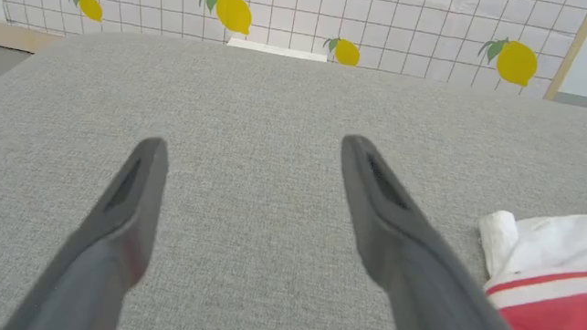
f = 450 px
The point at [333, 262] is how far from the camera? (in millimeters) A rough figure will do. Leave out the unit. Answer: 249
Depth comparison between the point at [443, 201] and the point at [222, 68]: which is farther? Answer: point at [222, 68]
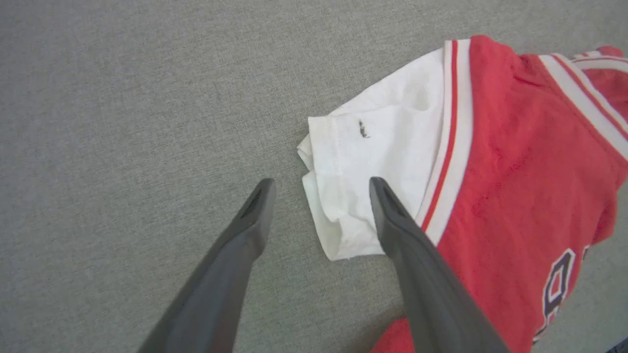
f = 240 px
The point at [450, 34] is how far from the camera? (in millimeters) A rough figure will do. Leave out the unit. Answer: 182
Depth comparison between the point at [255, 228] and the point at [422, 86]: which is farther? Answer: point at [422, 86]
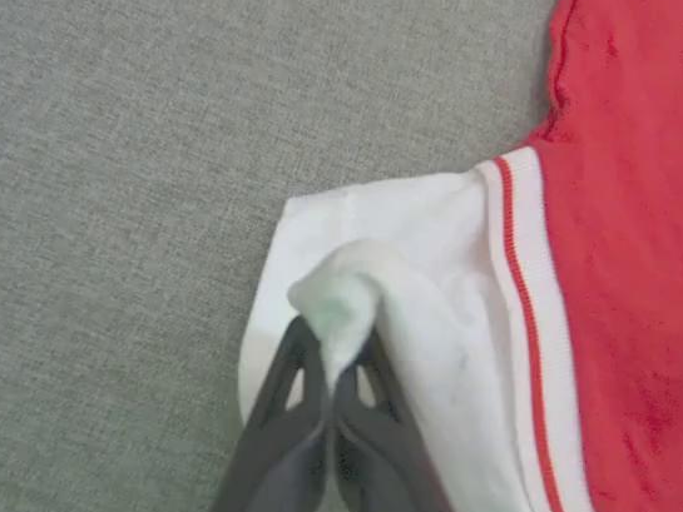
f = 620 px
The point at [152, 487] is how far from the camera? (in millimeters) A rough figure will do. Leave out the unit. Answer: 132
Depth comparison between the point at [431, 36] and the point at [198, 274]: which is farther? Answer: point at [431, 36]
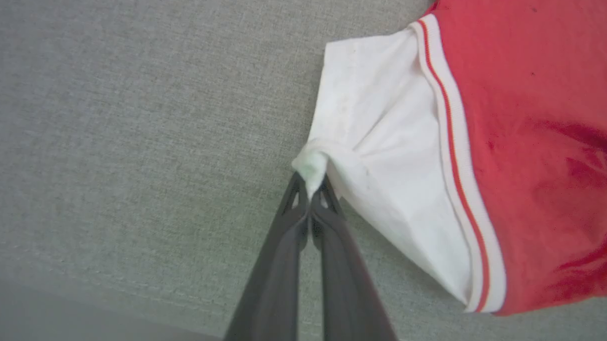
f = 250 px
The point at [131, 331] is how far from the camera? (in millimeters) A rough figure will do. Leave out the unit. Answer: 110
